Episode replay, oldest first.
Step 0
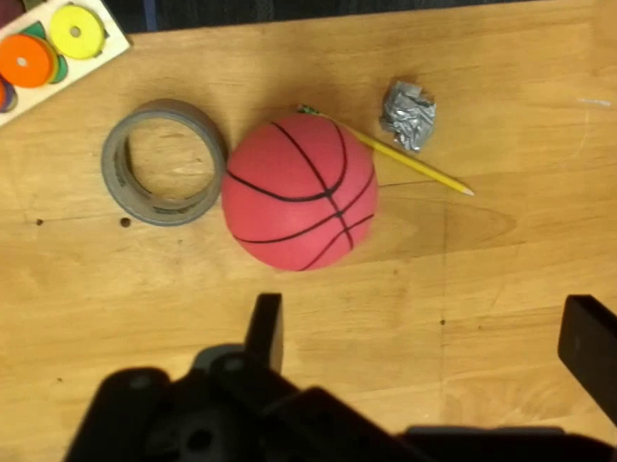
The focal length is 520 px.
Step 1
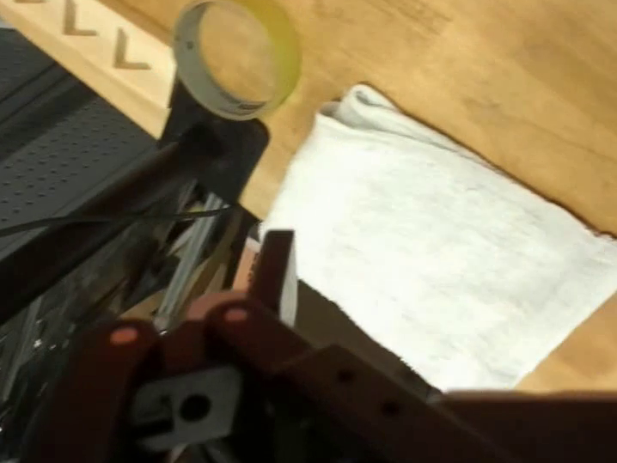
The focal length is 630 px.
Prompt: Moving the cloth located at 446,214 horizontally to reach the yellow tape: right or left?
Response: left

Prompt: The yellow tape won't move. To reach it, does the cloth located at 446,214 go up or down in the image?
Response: up

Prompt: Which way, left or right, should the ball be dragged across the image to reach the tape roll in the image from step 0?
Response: left

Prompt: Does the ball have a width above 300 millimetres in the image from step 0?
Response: no

